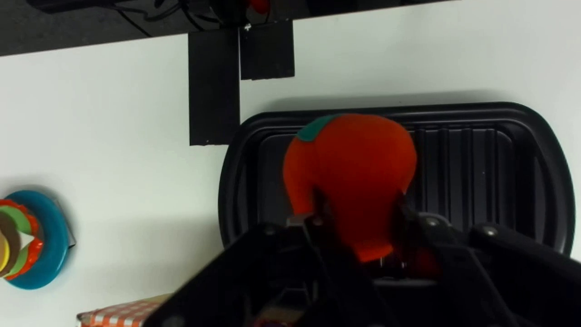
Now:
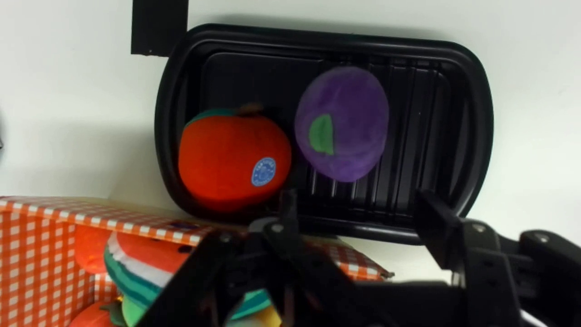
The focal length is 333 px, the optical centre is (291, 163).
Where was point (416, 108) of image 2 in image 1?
[478, 168]
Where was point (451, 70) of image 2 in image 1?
[510, 128]
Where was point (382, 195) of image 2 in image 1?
hidden
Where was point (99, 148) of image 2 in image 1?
[165, 239]
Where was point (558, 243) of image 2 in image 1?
on the gripper
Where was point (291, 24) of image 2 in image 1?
[338, 103]
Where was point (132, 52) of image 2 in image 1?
[191, 143]
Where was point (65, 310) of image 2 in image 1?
out of view
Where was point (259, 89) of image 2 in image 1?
hidden
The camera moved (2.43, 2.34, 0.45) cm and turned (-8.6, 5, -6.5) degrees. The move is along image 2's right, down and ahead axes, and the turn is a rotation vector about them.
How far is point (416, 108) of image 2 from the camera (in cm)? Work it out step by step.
Match in image 1: (478, 168)
Lens distortion: small
Corrected for the turn = (478, 168) rotated by (8.6, -5, 6.5) degrees = (443, 138)
Shift in y = 138 - 108 = 30 px
Pixels from centre = 138 - 163 = -25 px
Depth = (focal length * move down - pixels from centre * move ahead) / shift = (333 * 2.34 - (-25) * 0.45) / 30 = (779.22 - (-11.25)) / 30 = 790.47 / 30 = 26.3 cm
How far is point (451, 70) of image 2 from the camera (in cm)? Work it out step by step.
Match in image 1: (510, 128)
Lens distortion: small
Corrected for the turn = (510, 128) rotated by (8.6, -5, 6.5) degrees = (480, 103)
Shift in y = 103 - 70 = 33 px
Pixels from centre = 103 - 163 = -60 px
Depth = (focal length * move down - pixels from centre * move ahead) / shift = (333 * 2.34 - (-60) * 0.45) / 33 = (779.22 - (-27)) / 33 = 806.22 / 33 = 24.4 cm
